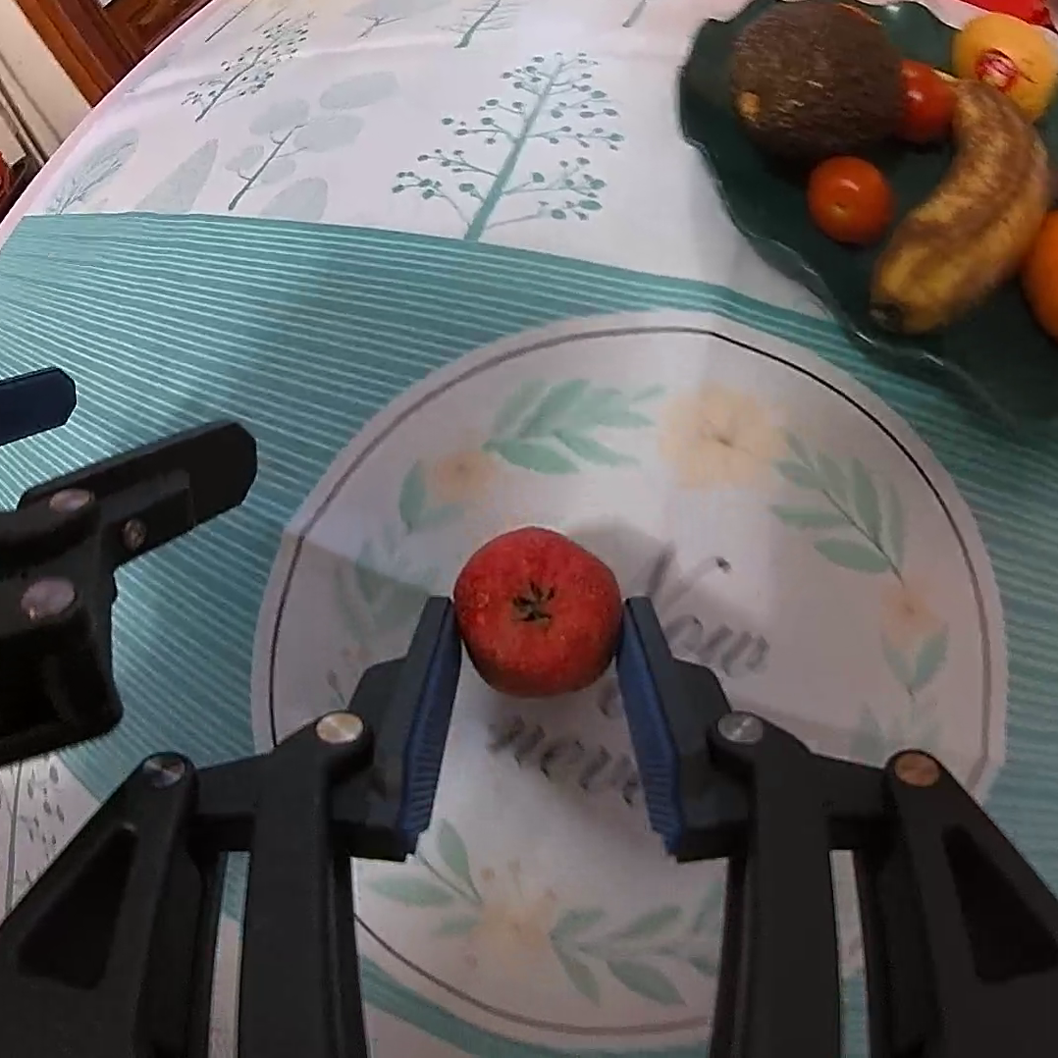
* **the dark green plate/the small red fruit located at 537,608 closer to camera:** small red fruit
* **point-to-point distance the dark green plate located at 995,355–the banana located at 968,236 (centimetres):** 4.0
* **the small red fruit located at 537,608 real width (centimetres):** 3.2
* **the small red fruit located at 537,608 ↔ the avocado located at 816,72 distance (centimetres):** 16.7
